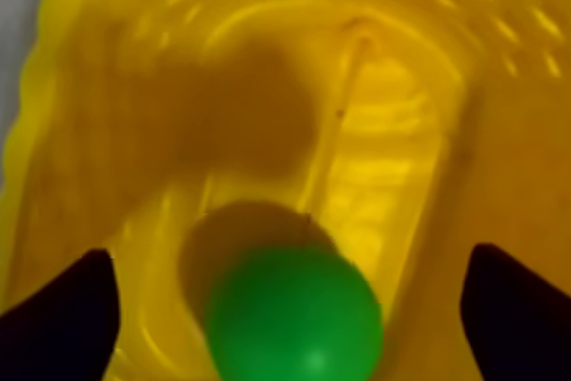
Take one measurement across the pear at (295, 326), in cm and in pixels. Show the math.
True span ≈ 6.4 cm
Edge pixels: (206, 333), (379, 320)
Apparent span = √((379 − 206)² + (333 − 320)²) = 173 px
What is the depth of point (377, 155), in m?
0.23
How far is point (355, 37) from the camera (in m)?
0.21
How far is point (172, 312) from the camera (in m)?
0.23
